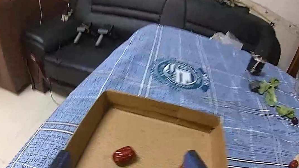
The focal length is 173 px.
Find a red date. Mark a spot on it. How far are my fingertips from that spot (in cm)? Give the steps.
Where the fingertips would meet: pixel (127, 150), depth ≈ 13.1 cm
Red date: pixel (125, 156), depth ≈ 21.5 cm
Forward = object depth - fingertip depth = 21.5 - 13.1 = 8.4 cm
Right of the fingertips ≈ -0.4 cm
Down from the fingertips ≈ 3.0 cm
Total distance = √(forward² + right² + down²) = √(8.4² + (-0.4)² + 3.0²) = 8.9 cm
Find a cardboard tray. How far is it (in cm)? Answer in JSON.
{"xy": [165, 107], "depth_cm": 27.4}
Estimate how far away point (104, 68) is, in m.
0.377
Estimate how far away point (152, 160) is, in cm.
23.2
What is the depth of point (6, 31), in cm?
94.9
